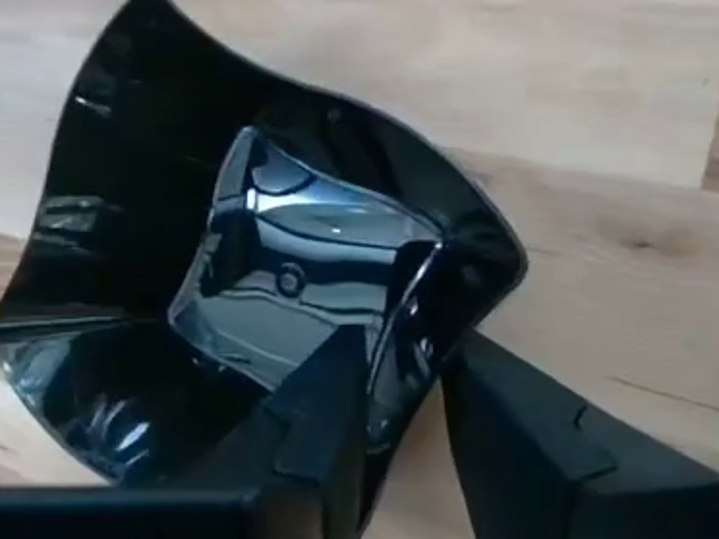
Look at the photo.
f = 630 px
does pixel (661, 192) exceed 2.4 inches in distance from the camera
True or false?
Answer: True
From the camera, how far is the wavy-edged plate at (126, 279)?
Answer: Roughly 5.7 inches
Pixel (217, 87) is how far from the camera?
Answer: Roughly 5.5 inches
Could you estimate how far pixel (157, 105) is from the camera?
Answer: Roughly 5.6 inches
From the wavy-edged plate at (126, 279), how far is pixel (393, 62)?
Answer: Roughly 3.0 inches
